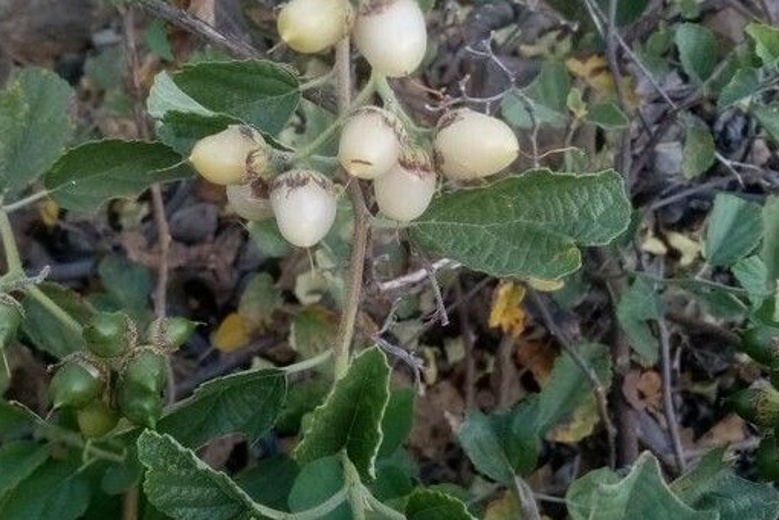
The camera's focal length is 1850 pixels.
Can u tell how long the green leaf at (526, 222) is
Use cm. A rough figure will do.
=> The overall length of the green leaf at (526, 222) works out to 4 cm.
Check whether the green berry cluster at (116, 372) measures more than 1 cm from side to side.
=> Yes.
The green berry cluster at (116, 372) is how far from the camera, in cm? A rough figure will do.
=> The green berry cluster at (116, 372) has a depth from the camera of 35 cm.
Quick one: is the green leaf at (526, 222) under 3.5 cm wide?
=> Yes.
